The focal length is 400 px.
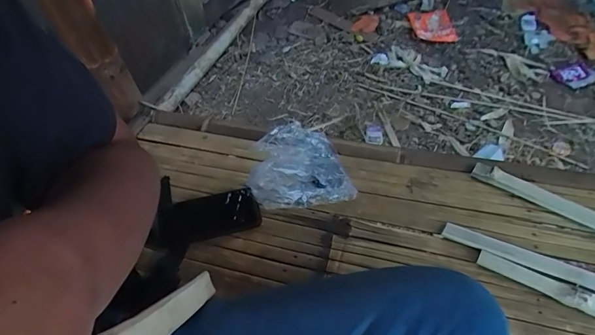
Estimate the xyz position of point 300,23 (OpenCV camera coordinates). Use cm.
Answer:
(1.8, -87.8, 246.1)

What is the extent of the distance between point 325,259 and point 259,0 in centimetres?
223.1

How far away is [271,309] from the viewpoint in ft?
1.287

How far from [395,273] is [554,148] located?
1476mm

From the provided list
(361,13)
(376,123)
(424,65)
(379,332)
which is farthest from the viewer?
(361,13)

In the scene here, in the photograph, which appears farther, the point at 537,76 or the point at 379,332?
the point at 537,76

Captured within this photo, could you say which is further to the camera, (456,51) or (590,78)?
(456,51)

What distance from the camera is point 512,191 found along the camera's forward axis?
0.639 m

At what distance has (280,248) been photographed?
23.79 inches

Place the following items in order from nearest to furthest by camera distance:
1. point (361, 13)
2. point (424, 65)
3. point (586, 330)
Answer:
point (586, 330)
point (424, 65)
point (361, 13)

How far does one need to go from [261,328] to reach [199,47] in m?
1.943

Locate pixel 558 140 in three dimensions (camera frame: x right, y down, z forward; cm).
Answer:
(104.5, -10.9, 161.6)

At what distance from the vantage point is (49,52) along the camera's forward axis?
255mm

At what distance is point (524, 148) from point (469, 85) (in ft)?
1.494

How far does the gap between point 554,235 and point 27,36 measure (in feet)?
2.160

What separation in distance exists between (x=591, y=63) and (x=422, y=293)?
2109 mm

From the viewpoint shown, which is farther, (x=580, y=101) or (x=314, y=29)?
(x=314, y=29)

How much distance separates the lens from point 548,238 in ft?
1.912

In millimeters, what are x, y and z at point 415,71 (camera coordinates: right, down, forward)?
(583, -473, 1995)

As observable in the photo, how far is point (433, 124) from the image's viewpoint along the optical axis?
172.4cm

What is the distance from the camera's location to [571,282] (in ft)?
1.735

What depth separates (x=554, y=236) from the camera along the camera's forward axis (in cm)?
58.5

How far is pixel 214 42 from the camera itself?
86.33 inches
